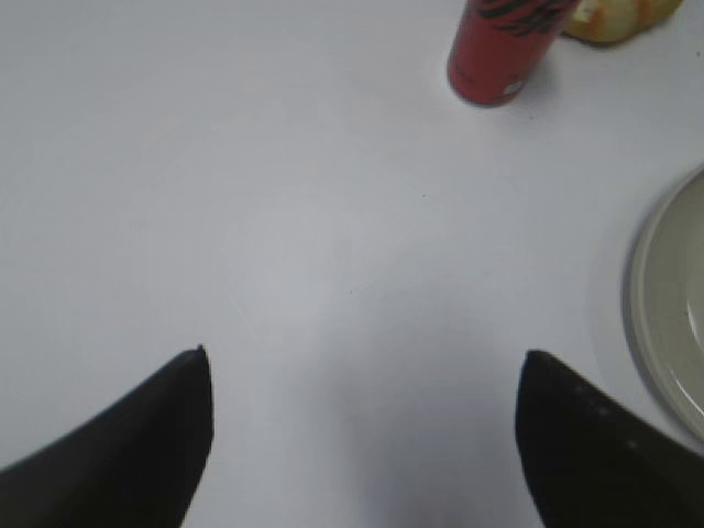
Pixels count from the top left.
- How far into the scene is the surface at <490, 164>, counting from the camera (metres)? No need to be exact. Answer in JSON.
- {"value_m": 0.37}
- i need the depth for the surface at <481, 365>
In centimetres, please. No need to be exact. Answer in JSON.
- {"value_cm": 34}
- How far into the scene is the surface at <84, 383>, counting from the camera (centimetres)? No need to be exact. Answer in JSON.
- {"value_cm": 34}
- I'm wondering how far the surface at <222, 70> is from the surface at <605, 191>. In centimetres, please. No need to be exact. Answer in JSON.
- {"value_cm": 27}
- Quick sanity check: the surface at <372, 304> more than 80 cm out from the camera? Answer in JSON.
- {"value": false}
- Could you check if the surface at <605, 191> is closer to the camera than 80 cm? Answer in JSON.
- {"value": true}
